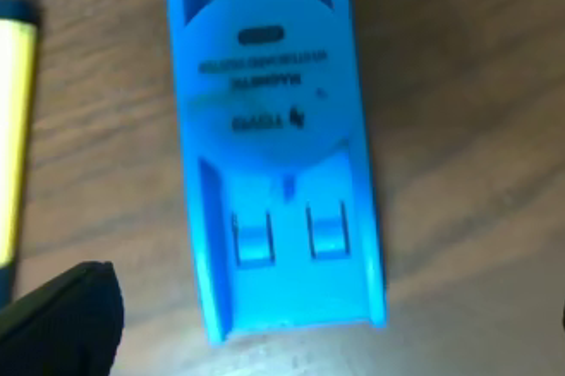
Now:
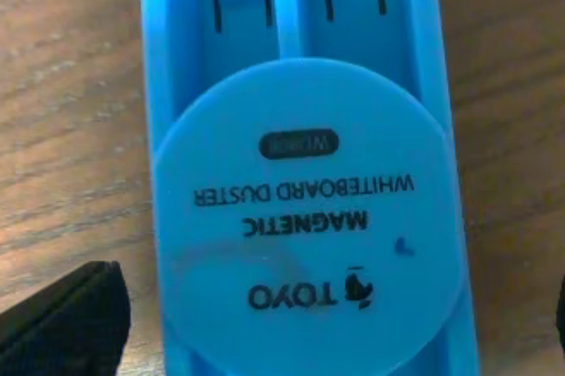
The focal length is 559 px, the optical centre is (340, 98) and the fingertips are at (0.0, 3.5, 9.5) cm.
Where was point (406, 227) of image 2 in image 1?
[323, 81]
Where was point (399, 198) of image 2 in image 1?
[319, 65]
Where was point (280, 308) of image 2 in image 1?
[251, 129]
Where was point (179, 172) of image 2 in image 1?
[190, 53]
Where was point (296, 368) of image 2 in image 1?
[262, 161]
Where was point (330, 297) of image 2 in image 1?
[280, 122]
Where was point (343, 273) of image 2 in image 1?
[287, 108]
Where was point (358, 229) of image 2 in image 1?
[295, 83]
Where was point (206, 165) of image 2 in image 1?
[206, 49]
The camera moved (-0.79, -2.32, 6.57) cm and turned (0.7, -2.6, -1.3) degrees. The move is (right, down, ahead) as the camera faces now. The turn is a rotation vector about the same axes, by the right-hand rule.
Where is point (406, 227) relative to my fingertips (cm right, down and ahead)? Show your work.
Same point in image 1: (323, 81)
Lens distortion: small
Without the rotation = (323, 81) rotated by (-0.7, 2.6, 1.3) degrees = (349, 88)
Disparity in y = 88 − 227 = -139 px
Pixels from centre = 88 − 98 = -10 px
Depth = (focal length × move down − pixels from centre × move ahead) / disparity = (559 × (-2.32) − (-10) × 6.57) / (-139) = (-1296.88 − (-65.7)) / (-139) = -1231.18 / (-139) = 8.9 cm
Right of the camera = (x − centre x) × depth / focal length = (406 − 340) × 8.9 / 559 = 1.1 cm
Down from the camera = (y − centre y) × depth / focal length = (227 − 98) × 8.9 / 559 = 2.1 cm
From the fingertips = (right, down, depth) − fingertips = (1.1, 2.1, 8.9) − (0.0, 3.5, 9.5) = (1.1, -1.4, -0.6) cm
Is that point where the fingertips would close? maybe
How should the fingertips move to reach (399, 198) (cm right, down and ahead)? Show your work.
Same point in image 1: (319, 65)
Lens distortion: small
Without the rotation = (319, 65) rotated by (-0.7, 2.6, 1.3) degrees = (345, 72)
Disparity in y = 72 − 198 = -126 px
Pixels from centre = 72 − 98 = -26 px
Depth = (focal length × move down − pixels from centre × move ahead) / disparity = (559 × (-2.32) − (-26) × 6.57) / (-126) = (-1296.88 − (-170.82)) / (-126) = -1126.06 / (-126) = 8.9 cm
Right of the camera = (x − centre x) × depth / focal length = (399 − 340) × 8.9 / 559 = 0.9 cm
Down from the camera = (y − centre y) × depth / focal length = (198 − 98) × 8.9 / 559 = 1.6 cm
From the fingertips = (right, down, depth) − fingertips = (0.9, 1.6, 8.9) − (0.0, 3.5, 9.5) = (0.9, -1.9, -0.6) cm
Is that point where the fingertips would close? no
